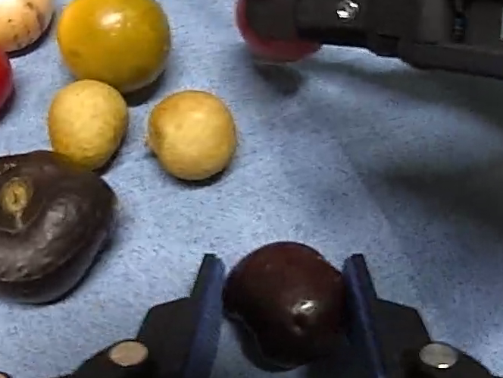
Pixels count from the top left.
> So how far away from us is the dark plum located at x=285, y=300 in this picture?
Its depth is about 11 cm.
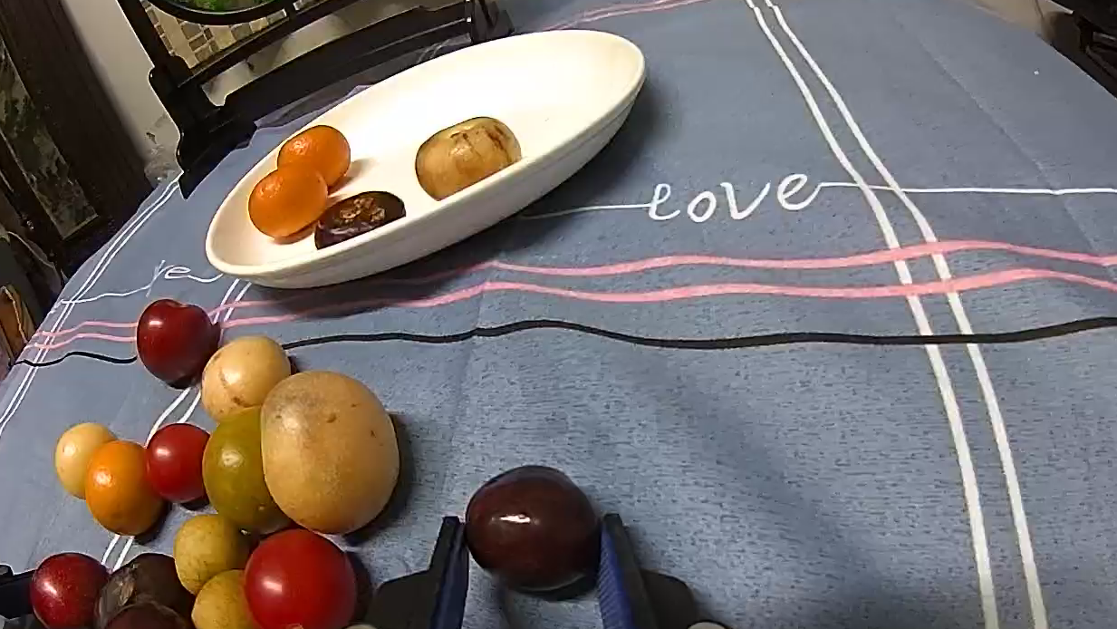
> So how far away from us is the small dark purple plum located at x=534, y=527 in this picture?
Its depth is about 11 cm.
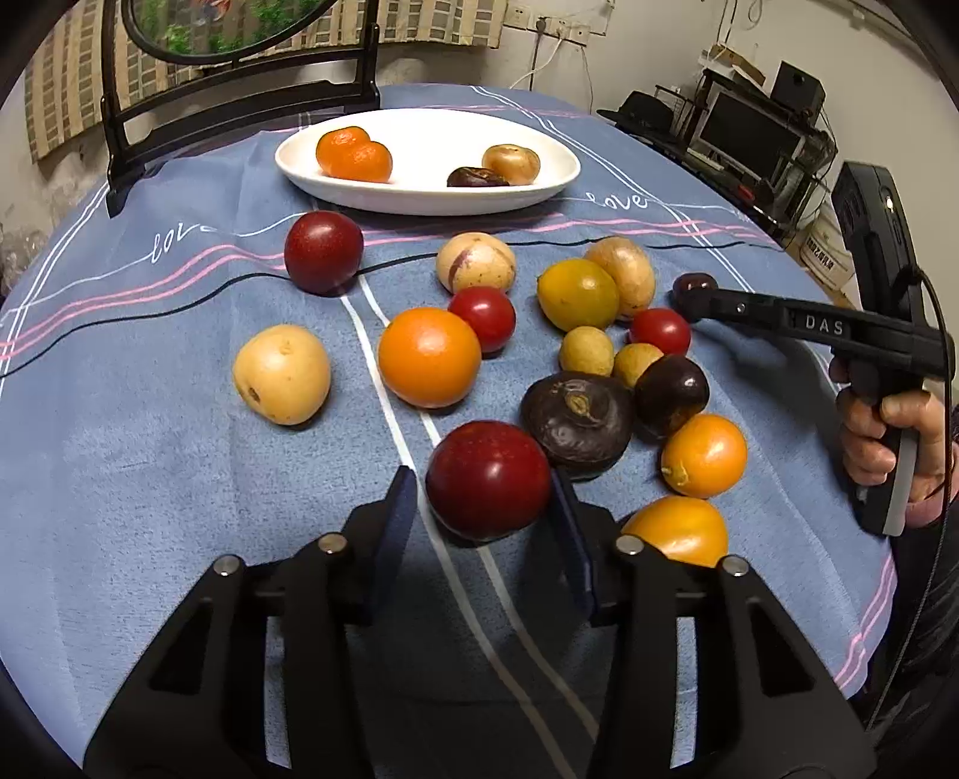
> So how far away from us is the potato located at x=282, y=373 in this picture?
Its depth is about 11 cm.
